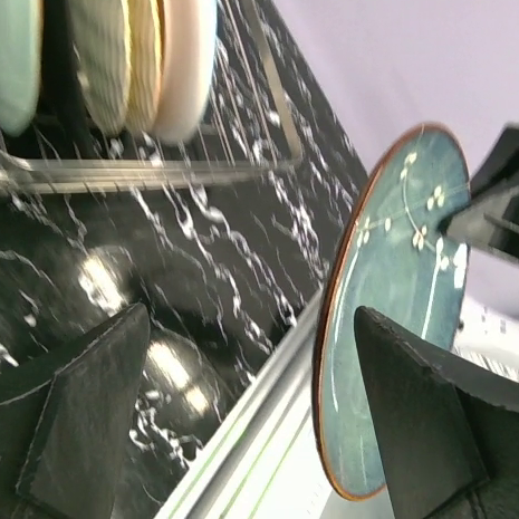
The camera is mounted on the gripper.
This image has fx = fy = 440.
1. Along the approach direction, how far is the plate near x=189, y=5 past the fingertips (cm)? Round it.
23
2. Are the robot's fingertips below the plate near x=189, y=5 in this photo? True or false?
True
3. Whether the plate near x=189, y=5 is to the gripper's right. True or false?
False
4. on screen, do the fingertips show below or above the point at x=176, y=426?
Above
